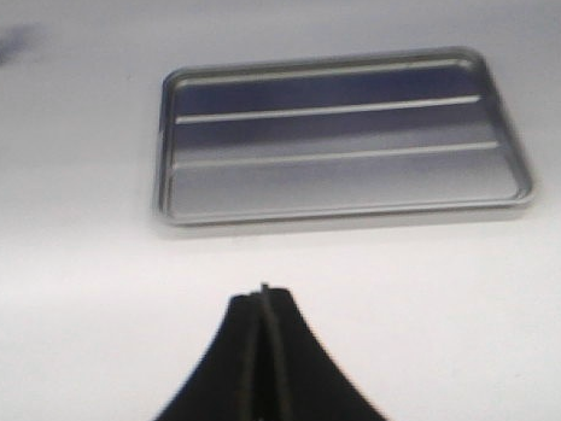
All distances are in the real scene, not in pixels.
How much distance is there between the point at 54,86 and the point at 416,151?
278 millimetres

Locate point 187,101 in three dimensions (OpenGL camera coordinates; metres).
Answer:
(-0.069, 0.080, -0.433)

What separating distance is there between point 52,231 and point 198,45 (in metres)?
0.196

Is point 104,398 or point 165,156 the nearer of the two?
point 104,398

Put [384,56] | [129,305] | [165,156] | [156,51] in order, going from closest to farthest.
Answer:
[129,305] → [165,156] → [384,56] → [156,51]

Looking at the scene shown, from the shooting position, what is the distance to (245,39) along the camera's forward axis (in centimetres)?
47.8

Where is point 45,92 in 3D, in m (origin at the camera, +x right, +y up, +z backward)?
(-0.182, 0.091, -0.449)

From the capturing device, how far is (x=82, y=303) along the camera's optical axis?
342 mm

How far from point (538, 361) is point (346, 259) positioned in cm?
11.0

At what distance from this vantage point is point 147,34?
1.597 feet

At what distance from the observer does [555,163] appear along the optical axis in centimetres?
39.1

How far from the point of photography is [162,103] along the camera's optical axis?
0.425m

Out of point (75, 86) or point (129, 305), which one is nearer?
point (129, 305)

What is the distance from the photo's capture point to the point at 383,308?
33.5 centimetres

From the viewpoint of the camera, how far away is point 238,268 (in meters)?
0.352

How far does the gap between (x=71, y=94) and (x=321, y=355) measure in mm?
408

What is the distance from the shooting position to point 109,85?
0.451 m

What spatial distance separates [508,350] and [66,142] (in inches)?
12.22

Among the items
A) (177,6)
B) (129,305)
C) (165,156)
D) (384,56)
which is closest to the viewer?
(129,305)

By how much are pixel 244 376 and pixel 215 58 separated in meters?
0.410

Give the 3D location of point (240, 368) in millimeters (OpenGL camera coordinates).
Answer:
(-6, -22, -86)

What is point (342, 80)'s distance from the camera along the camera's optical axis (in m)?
0.440

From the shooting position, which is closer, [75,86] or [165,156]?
[165,156]
